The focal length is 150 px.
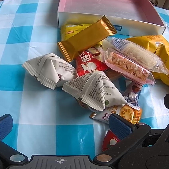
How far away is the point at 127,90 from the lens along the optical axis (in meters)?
0.241

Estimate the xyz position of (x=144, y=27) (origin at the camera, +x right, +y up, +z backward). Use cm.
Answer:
(14.0, 12.7, -29.8)

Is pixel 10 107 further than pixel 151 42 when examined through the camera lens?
No

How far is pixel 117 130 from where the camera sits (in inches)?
4.78

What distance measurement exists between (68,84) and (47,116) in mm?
58

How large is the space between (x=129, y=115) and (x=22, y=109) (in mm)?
162

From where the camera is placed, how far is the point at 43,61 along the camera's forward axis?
0.680ft

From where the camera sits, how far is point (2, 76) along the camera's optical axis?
0.767ft

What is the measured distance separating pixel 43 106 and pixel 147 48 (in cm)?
21.2

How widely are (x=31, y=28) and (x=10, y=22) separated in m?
0.066

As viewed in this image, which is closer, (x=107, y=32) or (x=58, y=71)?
(x=58, y=71)

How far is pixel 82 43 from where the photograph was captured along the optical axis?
255mm

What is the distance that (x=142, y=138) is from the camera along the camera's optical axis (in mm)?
82

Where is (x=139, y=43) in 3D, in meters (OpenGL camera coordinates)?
(0.110, 0.077, -0.268)

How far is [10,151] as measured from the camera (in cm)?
6.1

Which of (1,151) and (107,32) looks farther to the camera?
(107,32)

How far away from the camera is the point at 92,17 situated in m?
0.285
